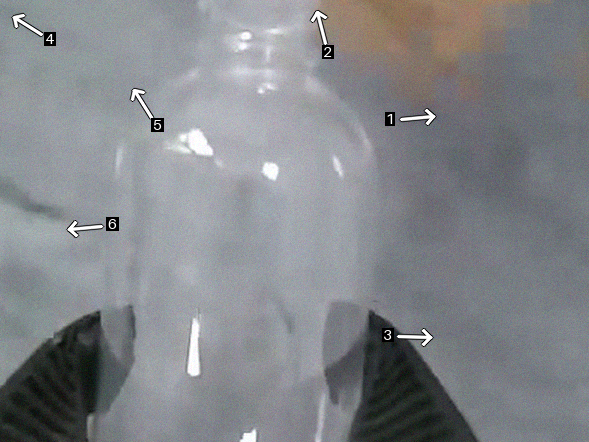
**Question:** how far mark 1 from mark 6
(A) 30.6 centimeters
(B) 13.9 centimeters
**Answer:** B

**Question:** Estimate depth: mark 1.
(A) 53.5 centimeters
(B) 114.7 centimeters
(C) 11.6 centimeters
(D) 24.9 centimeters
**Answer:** D

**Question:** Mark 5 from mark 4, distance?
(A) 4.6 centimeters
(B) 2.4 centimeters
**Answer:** A

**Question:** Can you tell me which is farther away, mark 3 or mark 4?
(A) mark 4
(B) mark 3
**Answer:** B

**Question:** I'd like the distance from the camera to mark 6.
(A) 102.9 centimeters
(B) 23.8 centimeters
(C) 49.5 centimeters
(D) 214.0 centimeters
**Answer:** B

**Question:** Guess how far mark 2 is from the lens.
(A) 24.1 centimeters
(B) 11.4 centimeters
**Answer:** A

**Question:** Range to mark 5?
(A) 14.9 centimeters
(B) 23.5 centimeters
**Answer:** B

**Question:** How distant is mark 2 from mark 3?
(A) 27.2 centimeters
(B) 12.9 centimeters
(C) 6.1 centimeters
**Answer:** B

